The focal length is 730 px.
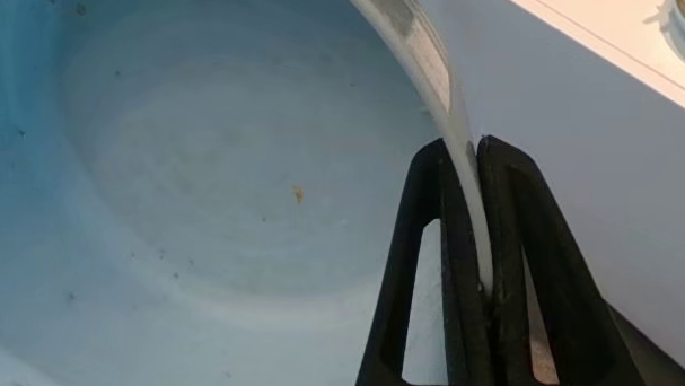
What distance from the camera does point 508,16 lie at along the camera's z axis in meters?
0.69

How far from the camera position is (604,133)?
0.65 metres

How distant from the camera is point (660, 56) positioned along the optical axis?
600mm

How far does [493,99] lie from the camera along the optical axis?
78.3 cm

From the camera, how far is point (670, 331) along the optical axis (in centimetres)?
71.4

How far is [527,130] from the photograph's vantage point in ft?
2.50
